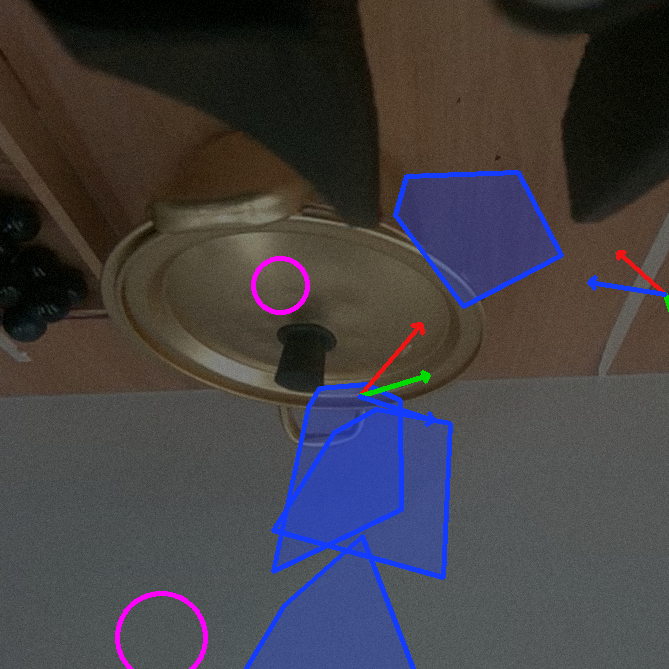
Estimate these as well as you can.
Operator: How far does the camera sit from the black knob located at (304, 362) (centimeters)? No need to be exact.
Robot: ~27 cm
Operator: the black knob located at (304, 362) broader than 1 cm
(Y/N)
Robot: Y
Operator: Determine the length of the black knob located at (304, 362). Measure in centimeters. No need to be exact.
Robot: ~3 cm
